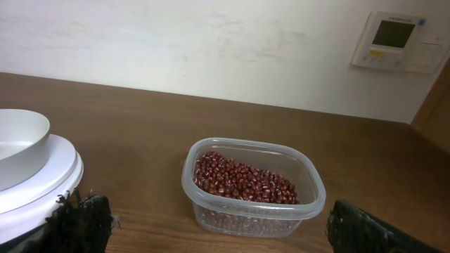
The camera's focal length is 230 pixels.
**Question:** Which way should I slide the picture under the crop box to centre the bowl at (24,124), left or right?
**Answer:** right

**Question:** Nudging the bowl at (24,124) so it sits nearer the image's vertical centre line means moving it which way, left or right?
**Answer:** right

